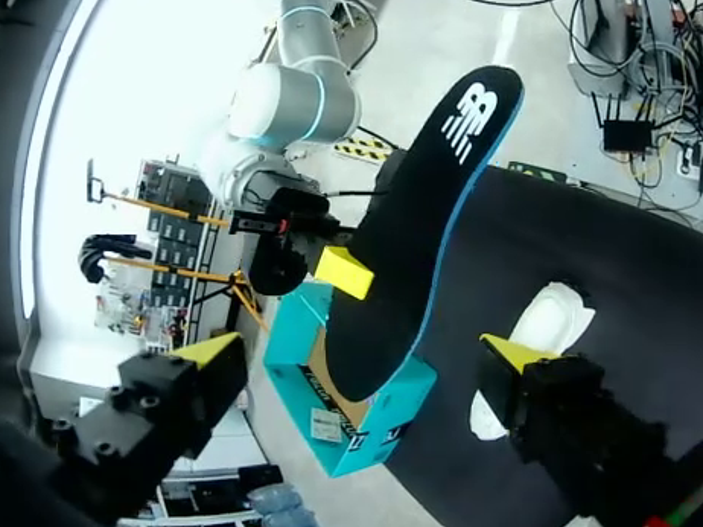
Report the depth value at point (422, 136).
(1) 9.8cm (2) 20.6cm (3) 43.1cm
2
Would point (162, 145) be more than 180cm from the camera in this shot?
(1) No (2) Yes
2
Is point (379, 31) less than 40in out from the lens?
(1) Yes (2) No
2
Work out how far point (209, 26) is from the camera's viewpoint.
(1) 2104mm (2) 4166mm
1
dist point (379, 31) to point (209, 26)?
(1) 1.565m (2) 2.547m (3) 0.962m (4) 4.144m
1
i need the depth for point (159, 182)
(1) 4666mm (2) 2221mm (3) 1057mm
2
